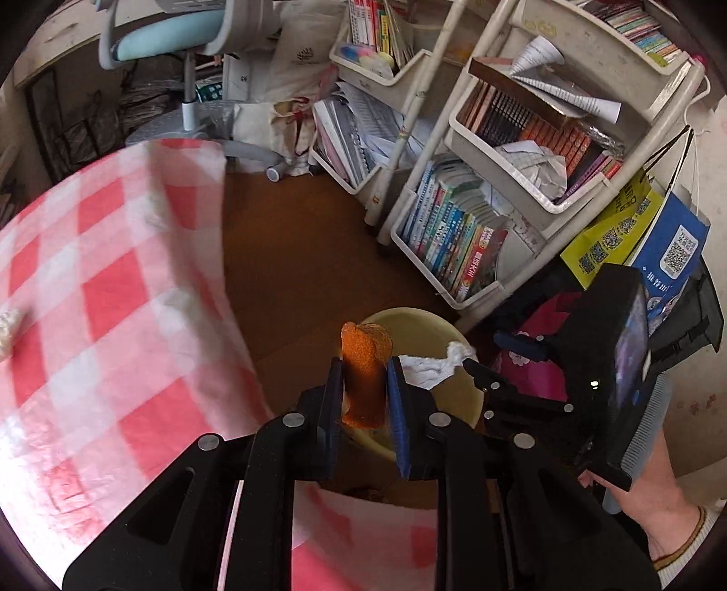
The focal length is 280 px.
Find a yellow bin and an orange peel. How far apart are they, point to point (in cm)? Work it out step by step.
Yellow bin: pixel (455, 405), depth ≈ 40.2 cm
Orange peel: pixel (364, 378), depth ≈ 11.7 cm
Offset in the image plane ≈ 20.2 cm
Depth offset = 40.2 - 11.7 = 28.5 cm
Total distance = √(offset in the image plane² + depth offset²) = √(20.2² + 28.5²) = 34.9 cm
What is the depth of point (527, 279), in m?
0.469
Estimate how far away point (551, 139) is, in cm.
34.7
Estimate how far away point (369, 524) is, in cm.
17.8
